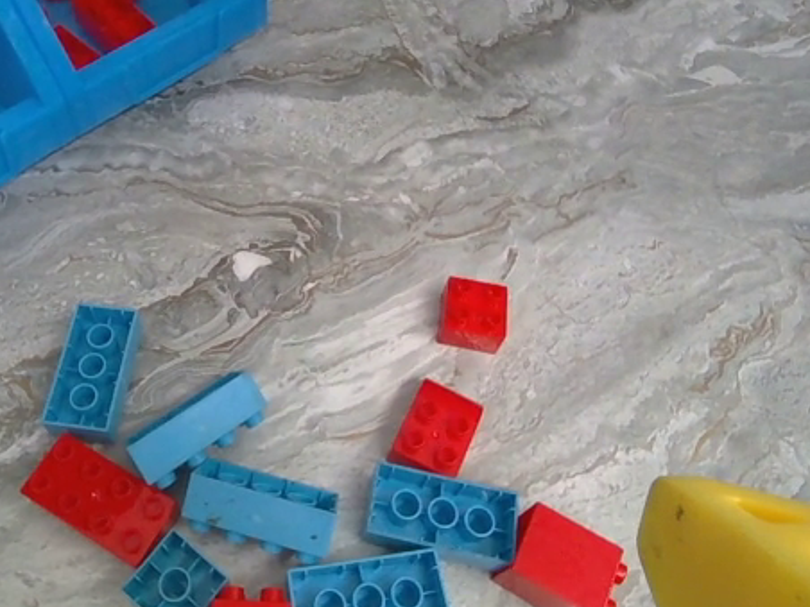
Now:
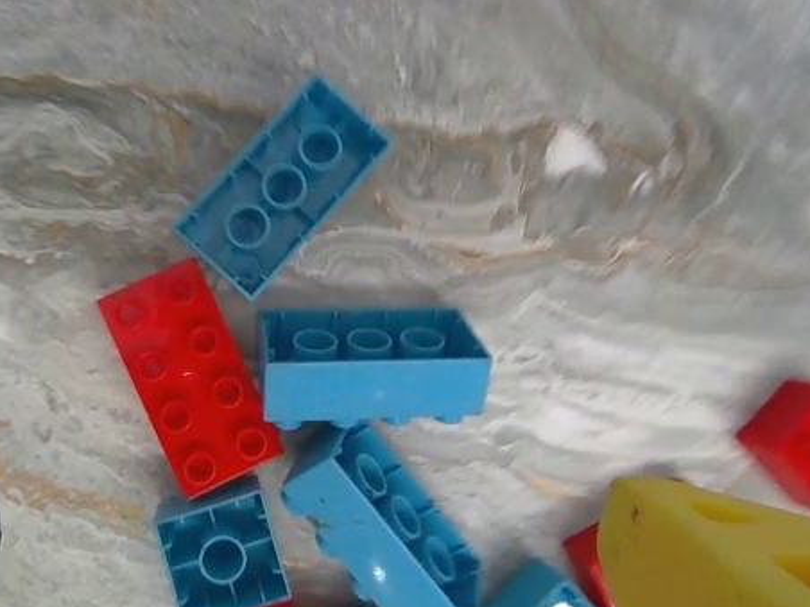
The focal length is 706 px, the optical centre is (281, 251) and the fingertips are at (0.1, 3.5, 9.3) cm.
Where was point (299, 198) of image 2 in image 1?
[104, 366]
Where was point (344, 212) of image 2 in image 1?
[142, 365]
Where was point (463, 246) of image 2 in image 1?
[220, 342]
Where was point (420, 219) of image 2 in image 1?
[187, 344]
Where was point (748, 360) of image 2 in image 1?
[414, 299]
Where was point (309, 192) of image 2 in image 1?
[107, 360]
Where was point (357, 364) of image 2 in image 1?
[177, 417]
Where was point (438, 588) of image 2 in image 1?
[305, 507]
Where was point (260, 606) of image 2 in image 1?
[213, 595]
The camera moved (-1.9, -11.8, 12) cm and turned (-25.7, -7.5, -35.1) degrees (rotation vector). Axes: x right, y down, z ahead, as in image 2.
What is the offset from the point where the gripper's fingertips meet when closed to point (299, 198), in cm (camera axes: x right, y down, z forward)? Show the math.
In image 1: (104, 366)
Lens distortion: small
Without the rotation = (104, 366) rotated by (25.7, 7.5, 35.1) degrees = (251, -38)
Disparity in y = -38 - 198 = -236 px
Pixels from centre = -38 - 251 = -289 px
Depth = (focal length × move down - pixels from centre × move ahead) / disparity = (706 × (-11.8) - (-289) × 12) / (-236) = (-8330.8 - (-3468)) / (-236) = -4862.8 / (-236) = 20.6 cm
Right of the camera = (x - centre x) × depth / focal length = (299 - 281) × 20.6 / 706 = 0.5 cm
Down from the camera = (y - centre y) × depth / focal length = (198 - 251) × 20.6 / 706 = -1.5 cm
From the fingertips = (right, down, depth) - fingertips = (0.5, -1.5, 20.6) - (0.1, 3.5, 9.3) = (0.4, -5.0, 11.3) cm
Between the fingers? no
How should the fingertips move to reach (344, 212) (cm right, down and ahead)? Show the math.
In image 1: (142, 365)
Lens distortion: small
Without the rotation = (142, 365) rotated by (25.7, 7.5, 35.1) degrees = (284, -16)
Disparity in y = -16 - 212 = -228 px
Pixels from centre = -16 - 251 = -267 px
Depth = (focal length × move down - pixels from centre × move ahead) / disparity = (706 × (-11.8) - (-267) × 12) / (-228) = (-8330.8 - (-3204)) / (-228) = -5126.8 / (-228) = 22.5 cm
Right of the camera = (x - centre x) × depth / focal length = (344 - 281) × 22.5 / 706 = 2.0 cm
Down from the camera = (y - centre y) × depth / focal length = (212 - 251) × 22.5 / 706 = -1.2 cm
From the fingertips = (right, down, depth) - fingertips = (2.0, -1.2, 22.5) - (0.1, 3.5, 9.3) = (1.9, -4.7, 13.2) cm
Between the fingers? no
